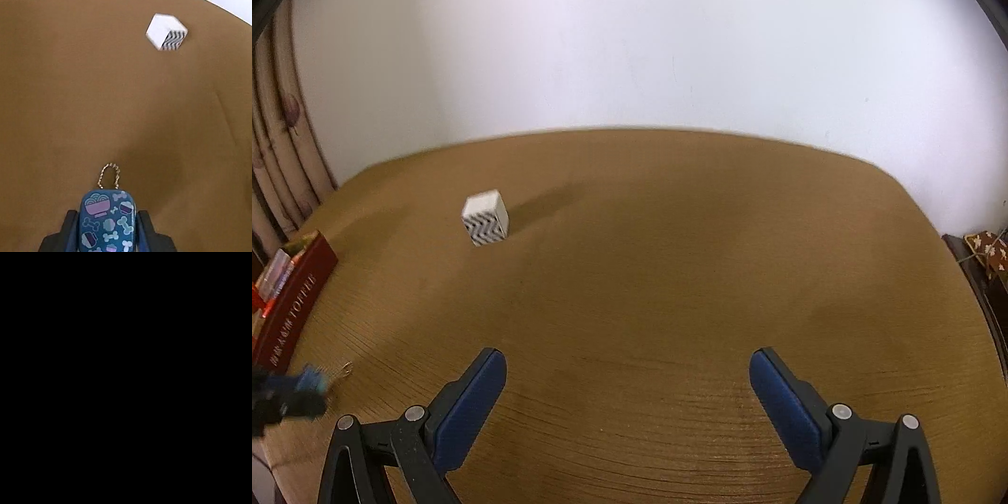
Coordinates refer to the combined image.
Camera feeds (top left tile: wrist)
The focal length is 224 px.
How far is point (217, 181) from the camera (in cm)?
18.4
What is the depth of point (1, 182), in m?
0.139
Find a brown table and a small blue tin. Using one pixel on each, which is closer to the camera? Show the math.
Brown table: pixel (38, 87), depth ≈ 17.8 cm
Small blue tin: pixel (106, 228), depth ≈ 10.2 cm
Depths: 10.2 < 17.8
Closer: small blue tin
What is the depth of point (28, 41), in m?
0.200
